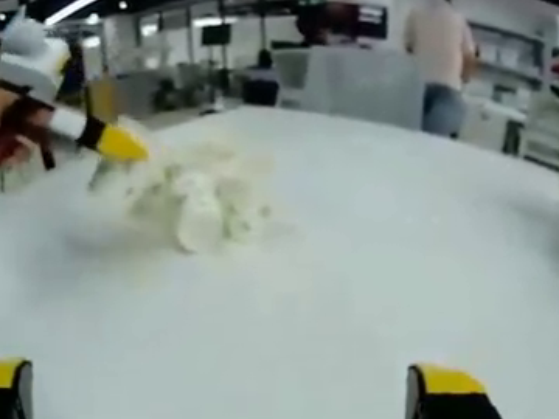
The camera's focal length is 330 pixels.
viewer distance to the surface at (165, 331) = 25.6 centimetres.
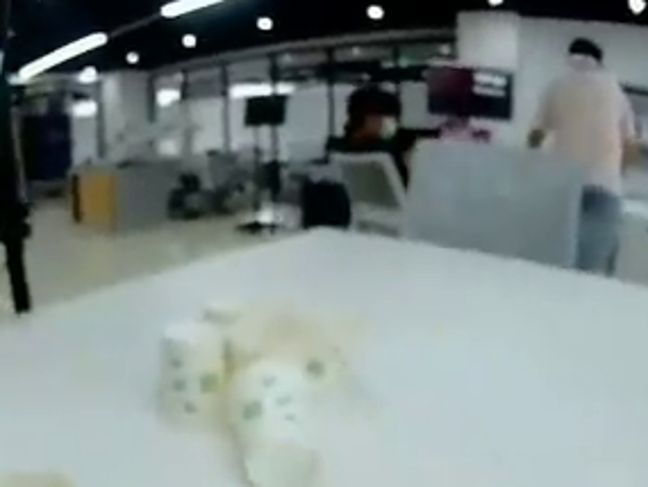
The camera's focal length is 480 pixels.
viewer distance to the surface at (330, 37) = 569.1 centimetres.
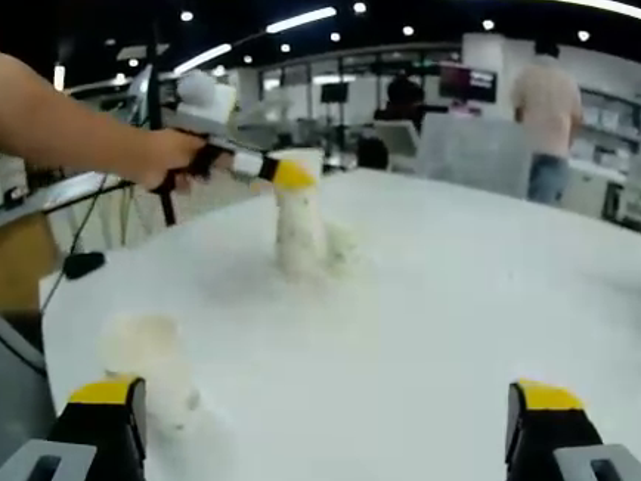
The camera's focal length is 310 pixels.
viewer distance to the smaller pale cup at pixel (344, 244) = 45.6 centimetres.
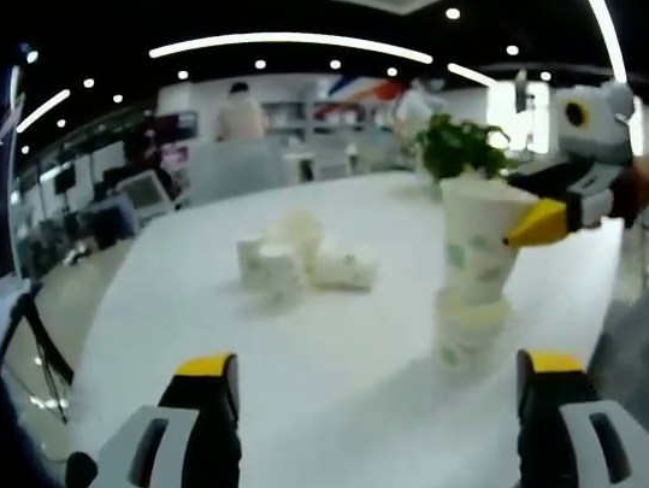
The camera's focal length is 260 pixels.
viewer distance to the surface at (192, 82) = 380.7 centimetres.
